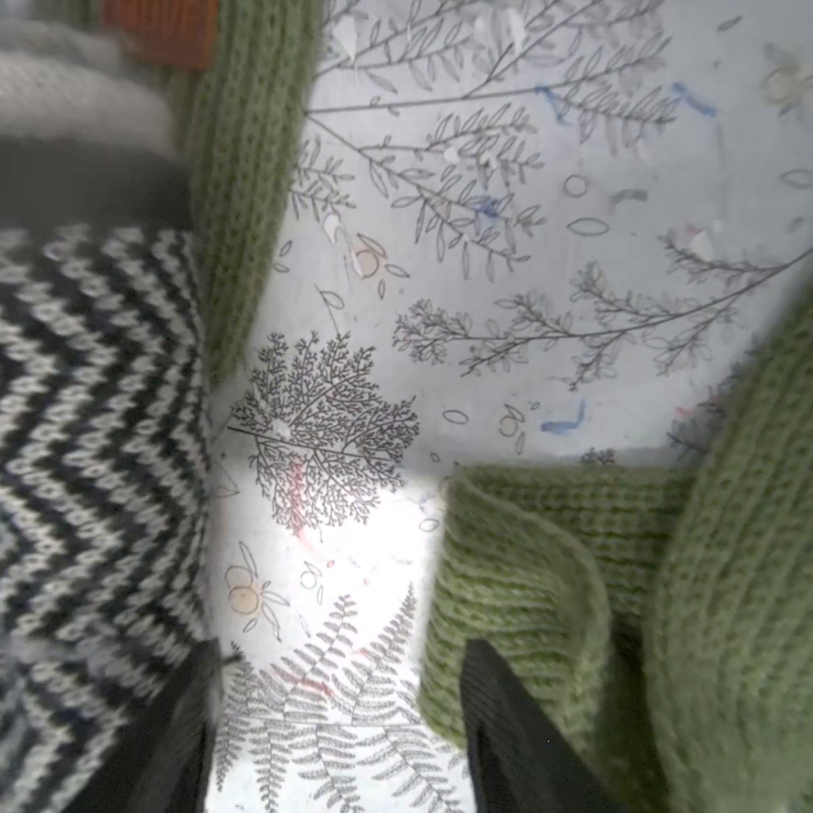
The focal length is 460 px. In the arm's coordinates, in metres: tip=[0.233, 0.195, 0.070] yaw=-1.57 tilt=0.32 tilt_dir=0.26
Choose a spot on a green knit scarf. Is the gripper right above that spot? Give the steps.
Green knit scarf: at (743, 621)
Spot straight below the gripper: (358, 536)
Offset right in the image ≈ 0.102 m
Offset up in the image ≈ -0.005 m
Image right, in the arm's axes = (cos(yaw), sin(yaw)) = (cos(-1.57), sin(-1.57)) = (0.001, -1.000)
Image up, in the arm's axes = (-sin(yaw), cos(yaw)) = (1.000, 0.001)
Move = offset right × image right + offset up × image up = 0.102 × (0.001, -1.000) + (-0.005) × (1.000, 0.001) = (-0.005, -0.102) m
New position = tip + move = (0.233, 0.195) + (-0.005, -0.102) = (0.228, 0.093) m
Distance to move = √((-0.005)² + (-0.102)²) = 0.102 m
Lined up (within 0.02 m)? 0.102 ≥ 0.02, so no
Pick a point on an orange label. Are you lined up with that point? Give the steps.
Orange label: at (168, 24)
Spot straight below the gripper: (358, 536)
Offset right in the image ≈ -0.054 m
Offset up in the image ≈ 0.141 m
Image right, in the arm's axes = (cos(yaw), sin(yaw)) = (cos(-1.57), sin(-1.57)) = (0.001, -1.000)
Image up, in the arm's axes = (-sin(yaw), cos(yaw)) = (1.000, 0.001)
Move = offset right × image right + offset up × image up = -0.054 × (0.001, -1.000) + 0.141 × (1.000, 0.001) = (0.141, 0.054) m
New position = tip + move = (0.233, 0.195) + (0.141, 0.054) = (0.374, 0.249) m
Distance to move = √(0.141² + 0.054²) = 0.151 m
Lined up (within 0.02 m)? 0.151 ≥ 0.02, so no
